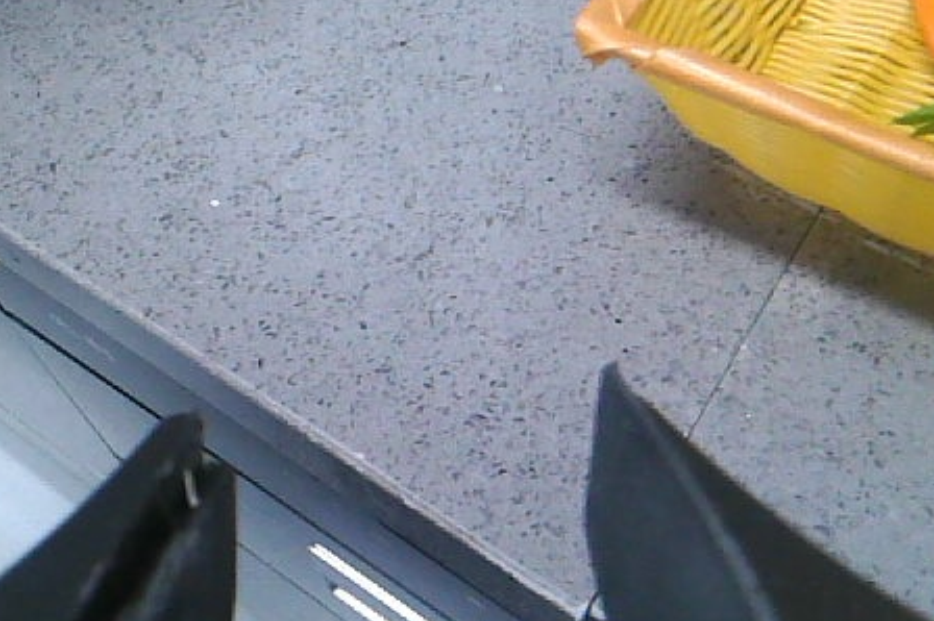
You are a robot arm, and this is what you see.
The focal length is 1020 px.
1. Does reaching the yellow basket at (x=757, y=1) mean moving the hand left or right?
Going by the photo, right.
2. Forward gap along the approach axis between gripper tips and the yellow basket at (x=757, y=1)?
It's 263 millimetres.
